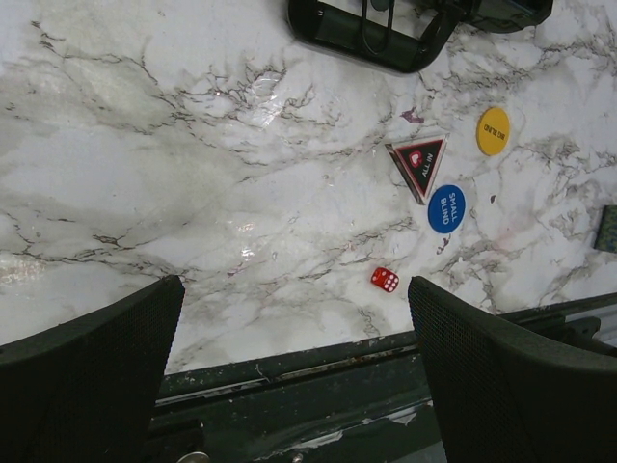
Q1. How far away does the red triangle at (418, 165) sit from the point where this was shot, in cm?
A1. 34.1 cm

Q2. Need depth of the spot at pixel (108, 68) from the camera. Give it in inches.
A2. 8.7 in

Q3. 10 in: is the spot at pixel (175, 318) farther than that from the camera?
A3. no

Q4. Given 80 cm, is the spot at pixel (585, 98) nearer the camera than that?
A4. yes

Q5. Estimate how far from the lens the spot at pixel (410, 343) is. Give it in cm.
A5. 39.8 cm

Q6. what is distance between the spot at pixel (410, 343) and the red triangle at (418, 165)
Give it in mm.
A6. 186 mm

